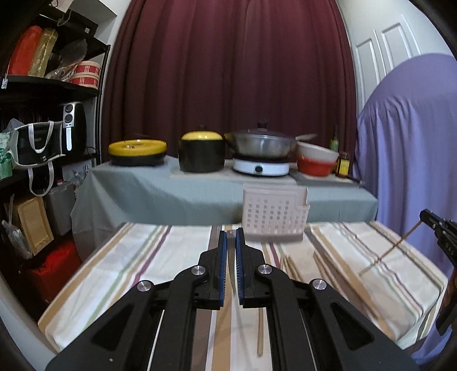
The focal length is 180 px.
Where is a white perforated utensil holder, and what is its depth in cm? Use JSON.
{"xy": [275, 211], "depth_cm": 43.9}
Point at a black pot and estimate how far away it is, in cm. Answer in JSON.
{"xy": [200, 149], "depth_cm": 68.9}
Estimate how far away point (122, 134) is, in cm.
99.9
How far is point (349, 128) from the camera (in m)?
0.86
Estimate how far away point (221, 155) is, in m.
0.76
